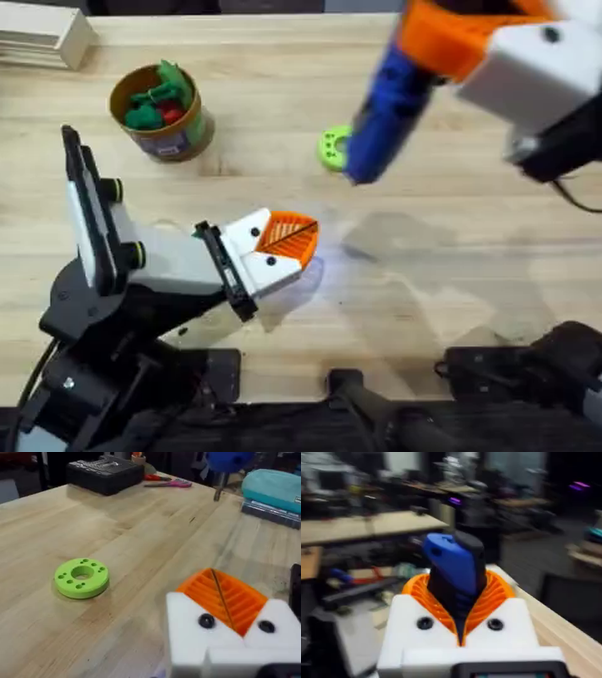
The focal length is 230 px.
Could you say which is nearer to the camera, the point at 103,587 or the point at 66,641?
the point at 66,641

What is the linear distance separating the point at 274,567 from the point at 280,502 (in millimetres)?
315

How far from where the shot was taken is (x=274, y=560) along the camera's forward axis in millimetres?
541

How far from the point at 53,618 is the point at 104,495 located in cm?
48.1

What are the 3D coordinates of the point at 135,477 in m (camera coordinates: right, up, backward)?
(-0.053, 0.304, -0.806)

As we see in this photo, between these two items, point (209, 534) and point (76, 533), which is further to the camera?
point (209, 534)

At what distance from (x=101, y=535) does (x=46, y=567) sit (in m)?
0.15

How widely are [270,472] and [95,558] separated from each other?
0.65 metres

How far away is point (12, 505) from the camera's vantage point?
1.934 feet

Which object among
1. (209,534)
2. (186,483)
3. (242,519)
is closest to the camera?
(209,534)

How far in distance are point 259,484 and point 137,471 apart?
0.41 m

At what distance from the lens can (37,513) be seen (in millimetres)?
570

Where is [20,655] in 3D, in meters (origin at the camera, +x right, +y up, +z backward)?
(-0.160, -0.112, -0.286)

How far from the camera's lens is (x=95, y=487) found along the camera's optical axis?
27.99 inches

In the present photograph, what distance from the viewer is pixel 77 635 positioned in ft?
1.04

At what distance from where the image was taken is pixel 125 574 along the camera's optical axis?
43.1 cm

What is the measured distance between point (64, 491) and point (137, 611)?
512 mm

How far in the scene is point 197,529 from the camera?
0.62m

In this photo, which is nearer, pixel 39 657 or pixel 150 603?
pixel 39 657

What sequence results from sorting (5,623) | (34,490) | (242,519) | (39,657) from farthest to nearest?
(34,490) > (242,519) > (5,623) > (39,657)

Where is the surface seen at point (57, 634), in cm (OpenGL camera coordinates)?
(-12.7, -9.5, -31.5)

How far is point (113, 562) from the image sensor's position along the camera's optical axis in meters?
0.46

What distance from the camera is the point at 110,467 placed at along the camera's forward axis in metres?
0.75
